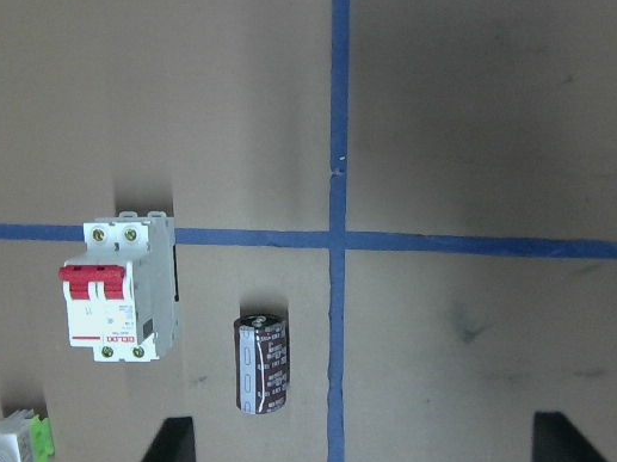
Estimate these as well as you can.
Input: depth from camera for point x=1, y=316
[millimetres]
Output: 362 mm
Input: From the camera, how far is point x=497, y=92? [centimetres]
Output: 31 cm
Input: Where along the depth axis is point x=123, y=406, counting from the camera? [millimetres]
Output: 362 mm
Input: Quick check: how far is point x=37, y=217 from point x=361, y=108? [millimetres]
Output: 213 mm
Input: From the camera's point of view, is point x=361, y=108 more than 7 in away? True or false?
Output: true
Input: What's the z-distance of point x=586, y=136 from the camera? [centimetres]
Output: 31 cm
